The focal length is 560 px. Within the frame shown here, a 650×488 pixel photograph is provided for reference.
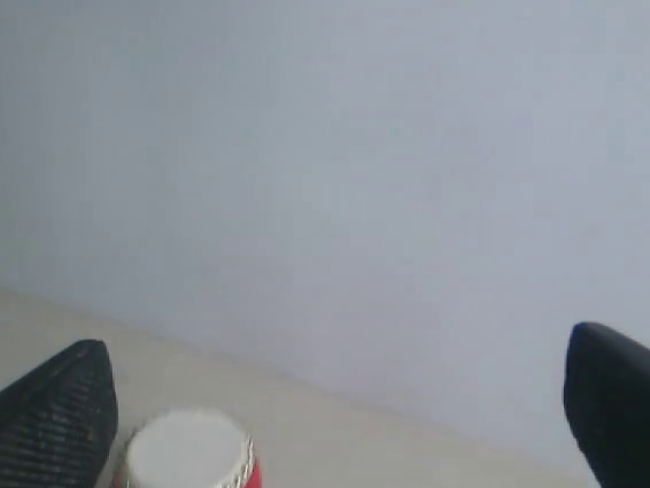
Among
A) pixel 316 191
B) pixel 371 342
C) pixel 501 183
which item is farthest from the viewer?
pixel 371 342

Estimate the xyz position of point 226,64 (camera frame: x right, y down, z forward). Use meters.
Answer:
(-0.117, -0.214, 0.668)

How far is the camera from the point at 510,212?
60.8cm

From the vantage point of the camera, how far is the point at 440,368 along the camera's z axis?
714 mm

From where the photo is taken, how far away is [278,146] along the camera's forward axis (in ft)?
2.24

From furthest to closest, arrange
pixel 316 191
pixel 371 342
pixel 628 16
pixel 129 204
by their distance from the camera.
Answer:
pixel 129 204
pixel 371 342
pixel 316 191
pixel 628 16

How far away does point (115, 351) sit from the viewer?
0.84m

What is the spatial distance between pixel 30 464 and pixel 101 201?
787 millimetres

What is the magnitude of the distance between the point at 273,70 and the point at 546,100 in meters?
0.30

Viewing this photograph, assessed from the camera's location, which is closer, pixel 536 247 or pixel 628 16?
pixel 628 16

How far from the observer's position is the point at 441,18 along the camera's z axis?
0.56 meters

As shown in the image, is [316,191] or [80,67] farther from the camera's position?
[80,67]

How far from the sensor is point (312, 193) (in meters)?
0.69

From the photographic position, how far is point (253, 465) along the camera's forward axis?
1.777ft

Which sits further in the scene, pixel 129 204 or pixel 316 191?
pixel 129 204

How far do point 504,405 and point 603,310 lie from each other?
172 mm

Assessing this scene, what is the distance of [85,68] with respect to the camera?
0.75 metres

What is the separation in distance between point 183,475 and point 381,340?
0.31 meters

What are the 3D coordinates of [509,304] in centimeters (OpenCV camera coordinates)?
(21.0, 6.9, 64.9)

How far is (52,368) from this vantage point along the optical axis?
0.10 metres

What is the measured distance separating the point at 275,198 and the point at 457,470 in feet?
1.30

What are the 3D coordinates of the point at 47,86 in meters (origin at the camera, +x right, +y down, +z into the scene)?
(-0.383, -0.218, 0.782)
